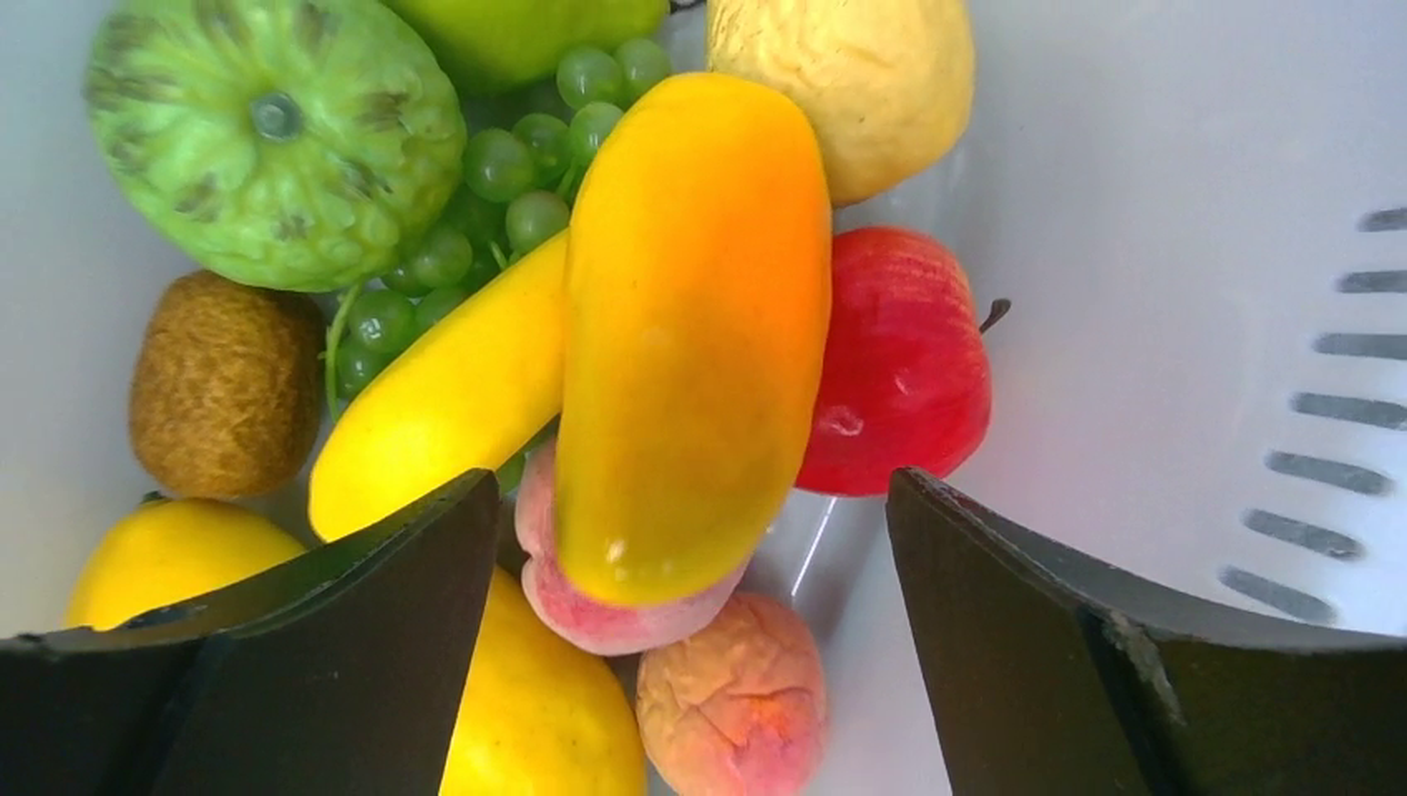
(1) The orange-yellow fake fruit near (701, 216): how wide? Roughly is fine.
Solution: Roughly 5 centimeters
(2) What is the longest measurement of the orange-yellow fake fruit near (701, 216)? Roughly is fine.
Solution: Roughly 11 centimeters
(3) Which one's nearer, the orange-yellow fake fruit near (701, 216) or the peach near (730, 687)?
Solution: The orange-yellow fake fruit
